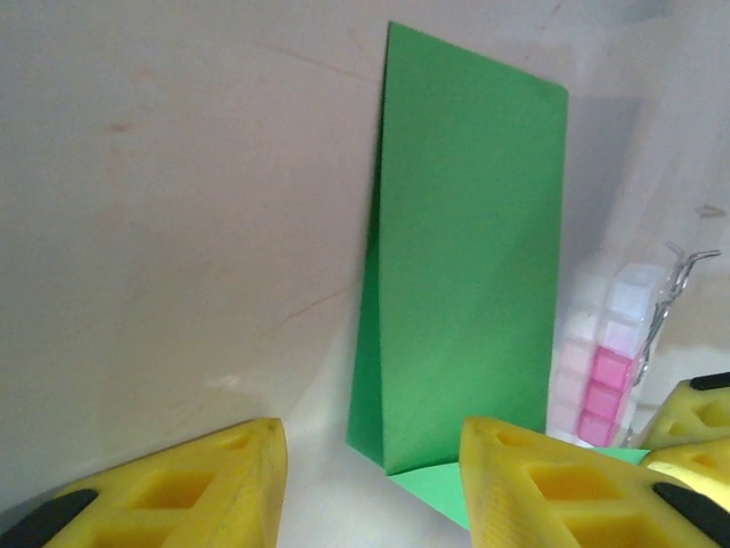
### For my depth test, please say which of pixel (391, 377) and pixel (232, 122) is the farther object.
I think pixel (391, 377).

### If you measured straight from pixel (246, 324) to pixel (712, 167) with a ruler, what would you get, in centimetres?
That's roughly 61.9 centimetres.

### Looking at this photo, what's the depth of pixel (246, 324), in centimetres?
Around 8.2 centimetres.

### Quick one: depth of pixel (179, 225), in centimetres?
6.8 centimetres, roughly.

